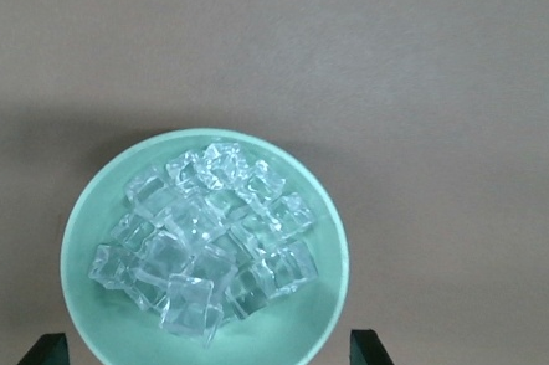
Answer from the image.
Return the name of the smaller real object: the ice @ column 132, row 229 or the bowl @ column 256, row 353.
Answer: ice
In the image, to move the ice to the bowl @ column 256, row 353, is the direction down or up?
Answer: down
Is the ice positioned on the right or on the left of the bowl @ column 256, row 353, as seen in the image?
Answer: left
